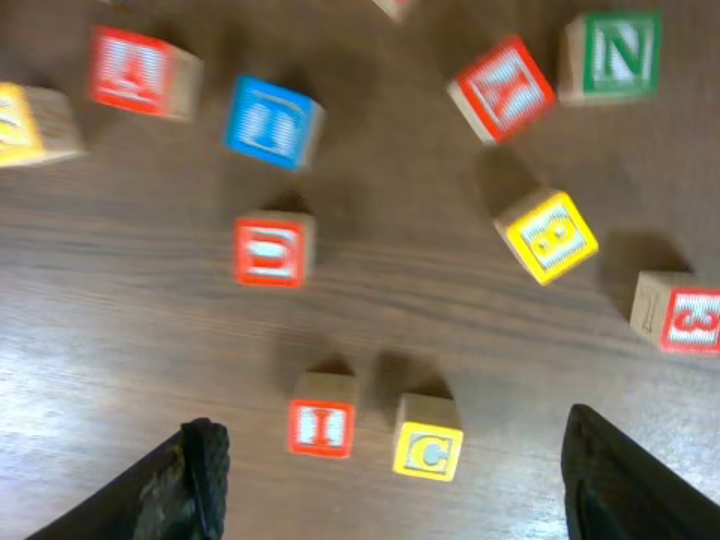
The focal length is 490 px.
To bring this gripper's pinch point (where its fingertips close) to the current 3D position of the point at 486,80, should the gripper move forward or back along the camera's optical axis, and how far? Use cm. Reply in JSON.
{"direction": "forward", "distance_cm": 10.1}

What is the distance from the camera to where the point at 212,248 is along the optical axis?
0.254 m

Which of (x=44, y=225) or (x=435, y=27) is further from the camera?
(x=44, y=225)

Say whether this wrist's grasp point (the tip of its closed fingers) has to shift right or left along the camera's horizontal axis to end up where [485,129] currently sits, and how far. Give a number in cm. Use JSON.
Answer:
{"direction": "right", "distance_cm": 5.0}

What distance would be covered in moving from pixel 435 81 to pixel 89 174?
0.585 ft

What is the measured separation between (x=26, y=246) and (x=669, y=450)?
0.367m

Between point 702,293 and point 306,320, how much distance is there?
0.189 m

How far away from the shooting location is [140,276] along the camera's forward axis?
0.261 meters

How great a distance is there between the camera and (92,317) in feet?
0.882

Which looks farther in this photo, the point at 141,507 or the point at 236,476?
the point at 236,476

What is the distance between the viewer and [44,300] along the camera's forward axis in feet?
0.881

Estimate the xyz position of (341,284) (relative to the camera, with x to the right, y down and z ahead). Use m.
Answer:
(-0.009, 0.007, 0.254)

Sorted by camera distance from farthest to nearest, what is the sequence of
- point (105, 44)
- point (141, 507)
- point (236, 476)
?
point (236, 476)
point (105, 44)
point (141, 507)

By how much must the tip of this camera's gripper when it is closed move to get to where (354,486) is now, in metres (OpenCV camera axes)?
(-0.006, 0.093, 0.188)

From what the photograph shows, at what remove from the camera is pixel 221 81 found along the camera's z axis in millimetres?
234

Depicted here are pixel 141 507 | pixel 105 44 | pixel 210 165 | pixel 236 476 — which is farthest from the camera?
pixel 236 476

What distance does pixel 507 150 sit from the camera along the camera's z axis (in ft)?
0.759

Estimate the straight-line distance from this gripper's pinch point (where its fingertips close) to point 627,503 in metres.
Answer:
0.045

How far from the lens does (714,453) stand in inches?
10.29

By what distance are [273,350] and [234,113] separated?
4.90 inches

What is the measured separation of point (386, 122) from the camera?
0.764 feet

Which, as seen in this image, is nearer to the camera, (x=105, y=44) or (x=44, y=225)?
(x=105, y=44)

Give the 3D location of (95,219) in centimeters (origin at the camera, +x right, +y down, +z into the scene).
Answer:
(-13.6, -2.6, 25.5)

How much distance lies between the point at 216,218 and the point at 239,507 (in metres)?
0.174

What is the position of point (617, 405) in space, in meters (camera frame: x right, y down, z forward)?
(0.140, 0.074, 0.259)

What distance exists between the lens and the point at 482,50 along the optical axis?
0.727 ft
